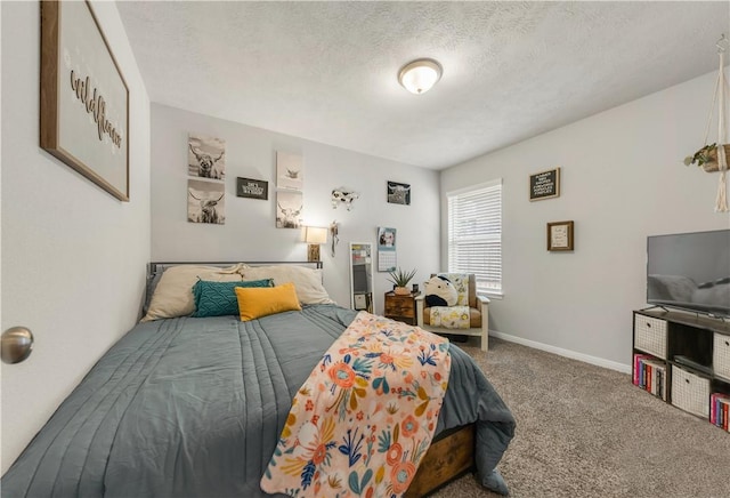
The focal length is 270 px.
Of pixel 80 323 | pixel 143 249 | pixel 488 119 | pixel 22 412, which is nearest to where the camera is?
pixel 22 412

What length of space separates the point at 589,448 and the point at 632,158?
2480mm

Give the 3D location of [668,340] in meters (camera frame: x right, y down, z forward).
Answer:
(2.26, 0.68, 2.00)

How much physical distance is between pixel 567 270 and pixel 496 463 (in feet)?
7.96

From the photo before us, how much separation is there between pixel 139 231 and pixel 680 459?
12.5 feet

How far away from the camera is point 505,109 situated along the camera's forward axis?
2.60 meters

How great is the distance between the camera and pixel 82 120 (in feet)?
3.62

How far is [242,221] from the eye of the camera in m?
2.91

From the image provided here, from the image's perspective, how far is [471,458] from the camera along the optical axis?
1.36 metres

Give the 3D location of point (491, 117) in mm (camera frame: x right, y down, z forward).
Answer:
(1287, -1345, 2748)

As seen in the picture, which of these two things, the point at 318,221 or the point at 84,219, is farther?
the point at 318,221

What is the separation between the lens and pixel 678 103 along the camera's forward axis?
87.5 inches

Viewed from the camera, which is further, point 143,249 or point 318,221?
point 318,221

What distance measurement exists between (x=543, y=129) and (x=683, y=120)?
41.5 inches

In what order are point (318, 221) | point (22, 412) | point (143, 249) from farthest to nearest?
1. point (318, 221)
2. point (143, 249)
3. point (22, 412)

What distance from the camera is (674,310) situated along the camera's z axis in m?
2.21

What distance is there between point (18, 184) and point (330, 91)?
6.87 ft

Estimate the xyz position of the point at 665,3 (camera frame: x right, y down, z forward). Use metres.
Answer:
(1.69, -1.37, 1.51)

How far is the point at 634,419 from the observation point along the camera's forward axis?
180cm

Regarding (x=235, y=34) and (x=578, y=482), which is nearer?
(x=578, y=482)

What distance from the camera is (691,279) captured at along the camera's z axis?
1968 mm

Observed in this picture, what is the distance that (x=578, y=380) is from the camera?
2340 millimetres

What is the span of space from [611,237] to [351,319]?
266 cm
